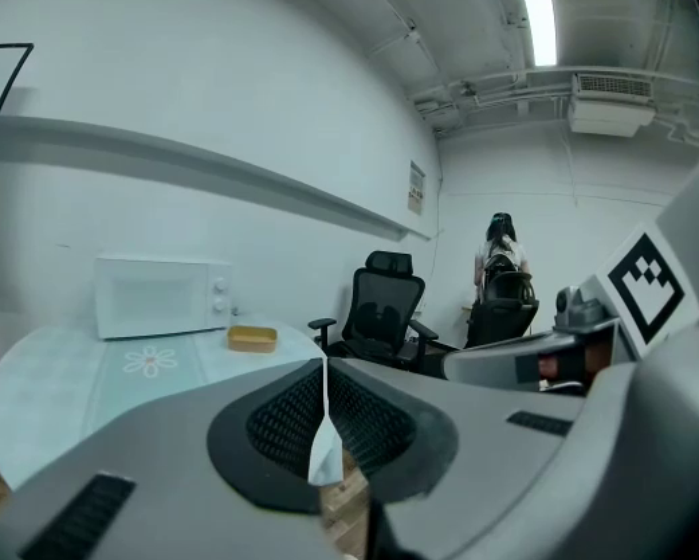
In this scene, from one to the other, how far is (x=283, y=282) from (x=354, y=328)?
61.7 cm

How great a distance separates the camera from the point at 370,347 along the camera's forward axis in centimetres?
132.7

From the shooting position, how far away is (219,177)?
0.827 metres

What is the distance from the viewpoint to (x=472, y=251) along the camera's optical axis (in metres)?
2.456

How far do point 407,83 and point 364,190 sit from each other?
1633 mm

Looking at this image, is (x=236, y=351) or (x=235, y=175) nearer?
(x=236, y=351)

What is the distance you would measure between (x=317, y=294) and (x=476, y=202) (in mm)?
2417

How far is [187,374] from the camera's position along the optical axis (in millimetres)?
395

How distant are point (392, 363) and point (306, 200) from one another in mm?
1174

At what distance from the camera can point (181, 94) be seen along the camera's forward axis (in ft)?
1.553

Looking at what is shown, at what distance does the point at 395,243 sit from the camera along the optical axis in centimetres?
226.9

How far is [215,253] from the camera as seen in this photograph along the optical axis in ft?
2.939

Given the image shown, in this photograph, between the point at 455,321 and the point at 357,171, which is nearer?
the point at 357,171

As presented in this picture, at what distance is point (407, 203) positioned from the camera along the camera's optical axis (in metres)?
2.035

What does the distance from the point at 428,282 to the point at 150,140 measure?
3056mm

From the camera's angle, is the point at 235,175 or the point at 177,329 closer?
the point at 177,329

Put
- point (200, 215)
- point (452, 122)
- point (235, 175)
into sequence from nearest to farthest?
1. point (200, 215)
2. point (235, 175)
3. point (452, 122)

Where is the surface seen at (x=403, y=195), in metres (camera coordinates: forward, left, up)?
(1.949, -0.563, 0.849)

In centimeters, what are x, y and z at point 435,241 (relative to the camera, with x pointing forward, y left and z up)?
(271.6, -119.8, 52.1)

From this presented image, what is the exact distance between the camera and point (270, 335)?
69.9 centimetres

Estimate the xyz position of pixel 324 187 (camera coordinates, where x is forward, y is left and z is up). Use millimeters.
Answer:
(1176, 150, 580)

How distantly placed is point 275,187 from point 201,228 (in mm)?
504

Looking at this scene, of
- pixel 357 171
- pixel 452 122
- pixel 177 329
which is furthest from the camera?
pixel 452 122
